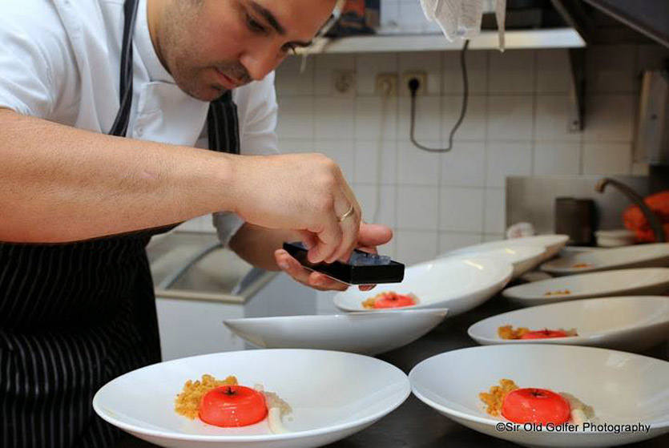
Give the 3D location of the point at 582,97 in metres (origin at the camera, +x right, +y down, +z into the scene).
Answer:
(0.91, -0.47, 2.74)

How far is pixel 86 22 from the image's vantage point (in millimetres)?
1046

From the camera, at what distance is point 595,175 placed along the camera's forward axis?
274cm

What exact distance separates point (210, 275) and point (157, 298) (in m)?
0.22

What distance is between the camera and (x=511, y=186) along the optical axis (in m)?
2.73

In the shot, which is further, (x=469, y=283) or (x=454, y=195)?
(x=454, y=195)

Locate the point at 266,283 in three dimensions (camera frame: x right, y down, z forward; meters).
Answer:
(-0.24, 0.21, 2.62)

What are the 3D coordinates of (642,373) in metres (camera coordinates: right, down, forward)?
(0.37, 0.18, 0.90)

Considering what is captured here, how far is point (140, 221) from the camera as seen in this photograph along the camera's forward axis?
857 millimetres

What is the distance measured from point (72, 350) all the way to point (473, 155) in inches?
81.8

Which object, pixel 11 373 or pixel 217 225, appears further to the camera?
pixel 217 225

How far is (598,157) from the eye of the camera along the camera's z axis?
2797mm

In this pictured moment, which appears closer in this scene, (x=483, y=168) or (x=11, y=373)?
(x=11, y=373)

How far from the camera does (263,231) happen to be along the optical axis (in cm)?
145

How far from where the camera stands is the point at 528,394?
2.78 feet

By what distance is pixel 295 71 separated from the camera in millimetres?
3076

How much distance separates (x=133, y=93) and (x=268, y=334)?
46cm

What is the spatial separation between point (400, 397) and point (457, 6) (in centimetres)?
50

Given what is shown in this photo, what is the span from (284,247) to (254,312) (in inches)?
55.6

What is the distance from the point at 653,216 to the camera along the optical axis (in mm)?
2203

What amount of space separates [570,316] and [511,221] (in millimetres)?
1520

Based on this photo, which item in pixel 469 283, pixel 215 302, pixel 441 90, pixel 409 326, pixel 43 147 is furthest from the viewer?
pixel 441 90

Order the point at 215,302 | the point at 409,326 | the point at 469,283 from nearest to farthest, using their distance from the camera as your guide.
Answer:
the point at 409,326, the point at 469,283, the point at 215,302
